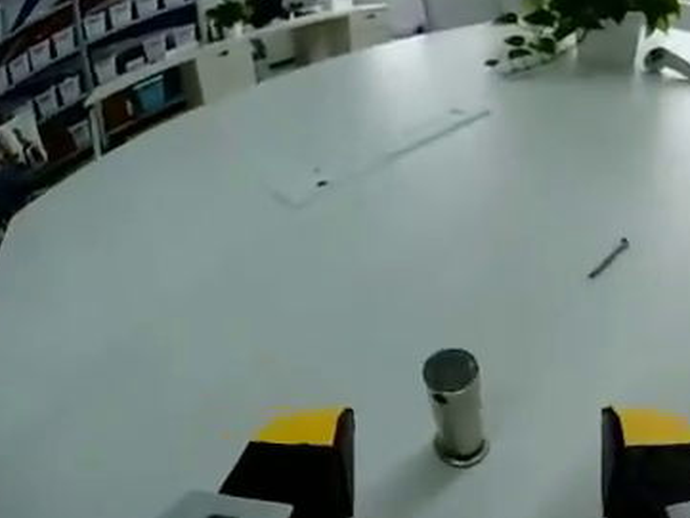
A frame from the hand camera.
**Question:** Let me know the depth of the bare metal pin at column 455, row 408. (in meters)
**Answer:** Approximately 0.129 m.

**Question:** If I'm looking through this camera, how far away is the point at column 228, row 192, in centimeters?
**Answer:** Its depth is about 42.5 cm.

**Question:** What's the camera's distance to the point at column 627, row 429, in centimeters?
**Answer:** 7.7 cm from the camera.

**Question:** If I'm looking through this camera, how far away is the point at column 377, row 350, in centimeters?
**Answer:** That's 22.3 cm.

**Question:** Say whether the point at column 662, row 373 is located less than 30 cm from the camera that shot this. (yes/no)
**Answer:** yes

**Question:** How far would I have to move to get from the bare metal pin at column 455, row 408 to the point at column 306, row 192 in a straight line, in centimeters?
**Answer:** Looks like 29.0 cm.

